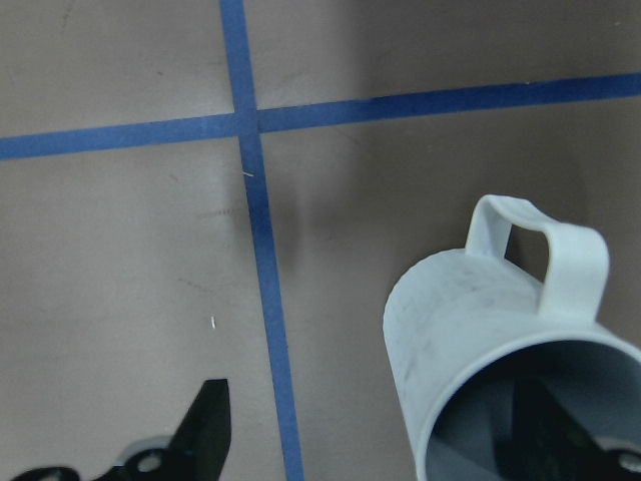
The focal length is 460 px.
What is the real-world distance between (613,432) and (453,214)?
0.100 m

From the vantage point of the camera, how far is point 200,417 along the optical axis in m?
0.123

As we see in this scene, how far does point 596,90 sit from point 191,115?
0.167m

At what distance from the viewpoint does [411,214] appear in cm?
20.4

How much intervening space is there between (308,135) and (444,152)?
5.8 cm

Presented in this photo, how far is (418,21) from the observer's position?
180 millimetres

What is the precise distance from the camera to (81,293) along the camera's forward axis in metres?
0.212

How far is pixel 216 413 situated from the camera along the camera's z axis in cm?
13.3

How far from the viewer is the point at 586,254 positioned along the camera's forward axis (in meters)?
0.140

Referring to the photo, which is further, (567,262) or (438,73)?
(438,73)

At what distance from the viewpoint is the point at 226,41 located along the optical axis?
18.1 cm

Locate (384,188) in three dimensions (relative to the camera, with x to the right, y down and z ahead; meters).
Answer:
(0.026, -0.022, 0.201)

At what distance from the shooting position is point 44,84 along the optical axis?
184mm

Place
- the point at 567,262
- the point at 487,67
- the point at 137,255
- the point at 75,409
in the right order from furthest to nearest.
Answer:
1. the point at 75,409
2. the point at 137,255
3. the point at 487,67
4. the point at 567,262

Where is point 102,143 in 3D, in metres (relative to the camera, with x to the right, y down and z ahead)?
(-0.092, -0.040, 0.192)

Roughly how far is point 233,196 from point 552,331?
5.19 inches

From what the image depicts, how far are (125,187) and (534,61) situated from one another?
0.580 ft

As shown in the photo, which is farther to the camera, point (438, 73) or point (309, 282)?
point (309, 282)

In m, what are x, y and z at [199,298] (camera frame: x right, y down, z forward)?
(-0.058, 0.027, 0.214)

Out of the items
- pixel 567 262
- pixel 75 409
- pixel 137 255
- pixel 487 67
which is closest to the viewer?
pixel 567 262

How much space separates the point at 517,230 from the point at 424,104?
0.235 ft

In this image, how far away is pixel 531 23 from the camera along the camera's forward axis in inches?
7.15
